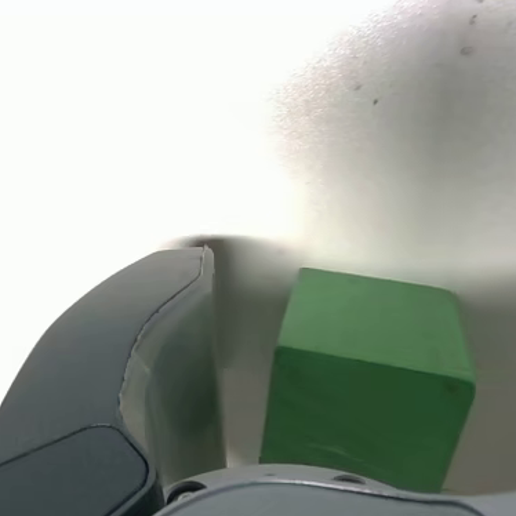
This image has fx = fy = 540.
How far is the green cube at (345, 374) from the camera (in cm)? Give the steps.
Actual size ≈ 3.9 cm
Edges: (274, 363), (474, 396)
Size in pixels = √((474 - 274)² + (396 - 363)²) = 203 px
Distance = focal length · actual size / size in pixels = 540 · 3.9 / 203 = 10.4 cm
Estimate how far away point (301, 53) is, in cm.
11.9
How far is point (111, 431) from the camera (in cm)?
7.4
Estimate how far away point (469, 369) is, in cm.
10.6
